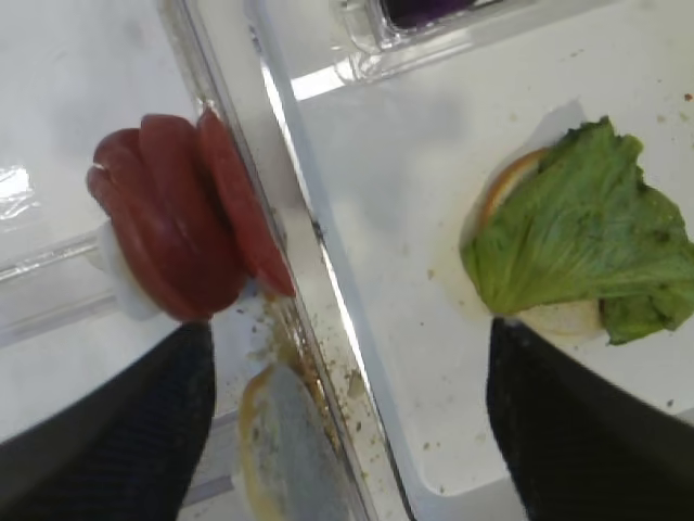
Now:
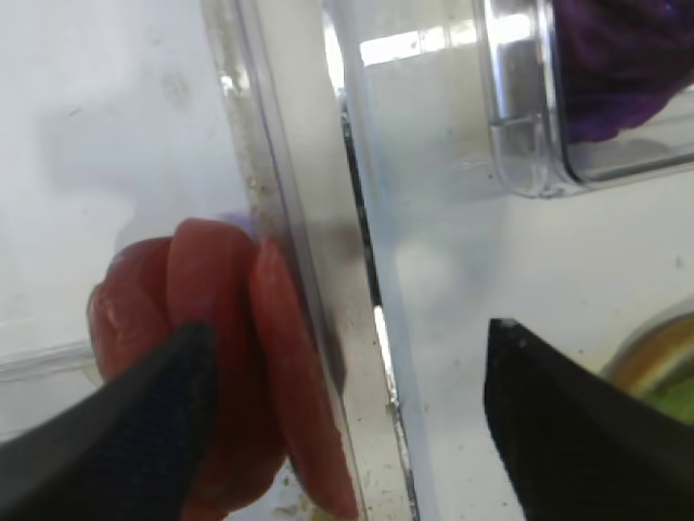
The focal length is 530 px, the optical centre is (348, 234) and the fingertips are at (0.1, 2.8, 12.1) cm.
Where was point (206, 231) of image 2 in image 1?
[162, 122]
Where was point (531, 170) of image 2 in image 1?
[373, 30]
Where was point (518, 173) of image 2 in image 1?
[364, 31]
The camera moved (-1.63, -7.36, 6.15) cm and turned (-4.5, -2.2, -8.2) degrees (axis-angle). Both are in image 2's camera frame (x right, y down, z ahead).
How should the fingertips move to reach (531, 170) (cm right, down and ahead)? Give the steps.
Same point in image 1: (373, 30)
Lens distortion: small
Without the rotation = (373, 30) rotated by (4.5, 2.2, 8.2) degrees = (428, -13)
Shift in y = -13 - 170 = -183 px
Pixels from centre = -13 - 234 = -247 px
Depth = (focal length × move down - pixels from centre × move ahead) / shift = (530 × (-7.36) - (-247) × 6.15) / (-183) = (-3900.8 - (-1519.05)) / (-183) = -2381.75 / (-183) = 13.0 cm
Right of the camera = (x - centre x) × depth / focal length = (531 - 348) × 13.0 / 530 = 4.5 cm
Down from the camera = (y - centre y) × depth / focal length = (170 - 234) × 13.0 / 530 = -1.6 cm
From the fingertips = (right, down, depth) - fingertips = (4.5, -1.6, 13.0) - (0.1, 2.8, 12.1) = (4.4, -4.4, 0.9) cm
Between the fingers? no
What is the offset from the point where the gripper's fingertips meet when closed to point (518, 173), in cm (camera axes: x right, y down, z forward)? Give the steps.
Same point in image 1: (364, 31)
Lens distortion: small
Without the rotation = (364, 31) rotated by (4.5, 2.2, 8.2) degrees = (418, -13)
Shift in y = -13 - 173 = -186 px
Pixels from centre = -13 - 234 = -247 px
Depth = (focal length × move down - pixels from centre × move ahead) / shift = (530 × (-7.36) - (-247) × 6.15) / (-186) = (-3900.8 - (-1519.05)) / (-186) = -2381.75 / (-186) = 12.8 cm
Right of the camera = (x - centre x) × depth / focal length = (518 - 348) × 12.8 / 530 = 4.1 cm
Down from the camera = (y - centre y) × depth / focal length = (173 - 234) × 12.8 / 530 = -1.5 cm
From the fingertips = (right, down, depth) - fingertips = (4.1, -1.5, 12.8) - (0.1, 2.8, 12.1) = (4.0, -4.3, 0.7) cm
Between the fingers? no
